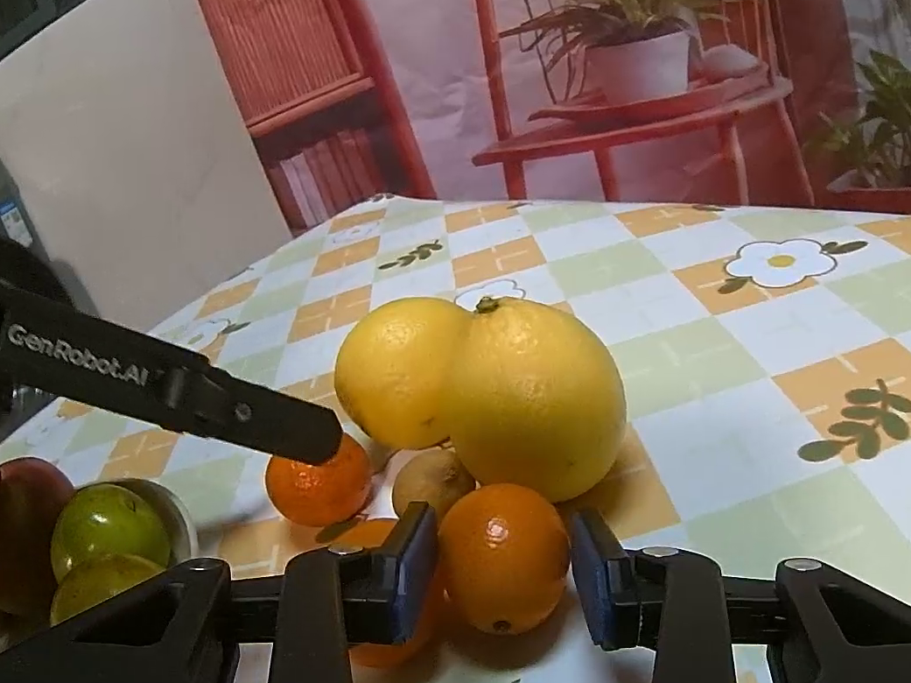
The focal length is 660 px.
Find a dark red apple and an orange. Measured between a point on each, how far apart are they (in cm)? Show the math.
Dark red apple: pixel (1, 533), depth ≈ 18.6 cm
Orange: pixel (501, 538), depth ≈ 13.3 cm
Gap in the image plane ≈ 19.0 cm
Depth gap = 18.6 − 13.3 = 5.3 cm
Total distance = √(gap in the image plane² + depth gap²) = √(19.0² + 5.3²) = 19.7 cm
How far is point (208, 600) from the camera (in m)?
0.078
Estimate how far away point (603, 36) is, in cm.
74.3
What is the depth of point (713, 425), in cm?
21.2
